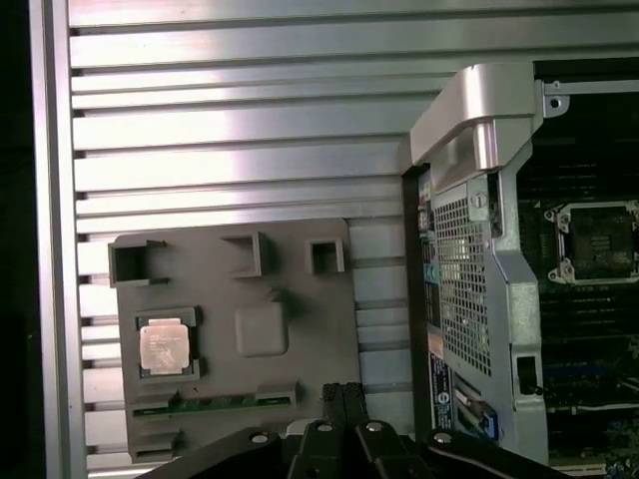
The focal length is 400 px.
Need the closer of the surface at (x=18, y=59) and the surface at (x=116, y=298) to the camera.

The surface at (x=116, y=298) is closer to the camera.

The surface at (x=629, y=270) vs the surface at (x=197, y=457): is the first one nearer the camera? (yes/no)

No

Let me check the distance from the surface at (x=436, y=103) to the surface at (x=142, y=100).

roughly 11.0 in

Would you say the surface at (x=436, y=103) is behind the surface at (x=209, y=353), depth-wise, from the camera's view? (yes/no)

No

